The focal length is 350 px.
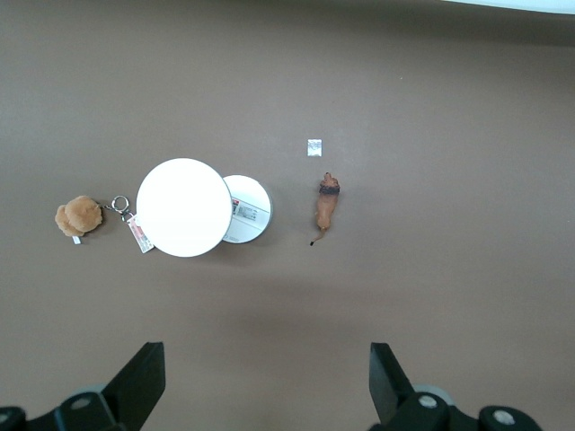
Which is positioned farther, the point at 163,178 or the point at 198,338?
the point at 198,338

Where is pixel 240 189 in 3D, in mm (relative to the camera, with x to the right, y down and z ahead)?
(-85, -50, 596)

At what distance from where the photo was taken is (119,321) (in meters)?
0.653

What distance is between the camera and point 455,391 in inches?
24.87

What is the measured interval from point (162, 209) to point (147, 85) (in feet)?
1.080

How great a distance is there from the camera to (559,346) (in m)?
0.619

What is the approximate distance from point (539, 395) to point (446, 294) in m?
0.251

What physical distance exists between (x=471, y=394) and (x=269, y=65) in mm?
696

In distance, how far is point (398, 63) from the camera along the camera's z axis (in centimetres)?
60.3

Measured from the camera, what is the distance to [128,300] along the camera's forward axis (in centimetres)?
65.0

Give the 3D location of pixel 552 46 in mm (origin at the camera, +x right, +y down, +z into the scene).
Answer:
(447, -295, 589)

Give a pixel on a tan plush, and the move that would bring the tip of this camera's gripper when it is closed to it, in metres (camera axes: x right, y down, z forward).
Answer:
[79, 216], offset (-0.359, -0.067, 0.441)

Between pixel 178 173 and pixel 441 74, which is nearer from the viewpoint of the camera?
pixel 178 173

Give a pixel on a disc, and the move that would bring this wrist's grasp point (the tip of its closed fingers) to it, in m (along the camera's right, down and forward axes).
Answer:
(198,208), offset (-0.099, -0.075, 0.247)

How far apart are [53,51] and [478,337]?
929 mm

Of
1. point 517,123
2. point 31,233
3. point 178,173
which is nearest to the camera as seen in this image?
point 178,173

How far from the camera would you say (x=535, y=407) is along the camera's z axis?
0.627m

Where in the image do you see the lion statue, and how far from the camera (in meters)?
(325,206), 0.579 meters

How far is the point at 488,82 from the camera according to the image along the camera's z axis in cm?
59.8

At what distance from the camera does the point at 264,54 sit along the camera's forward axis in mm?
612
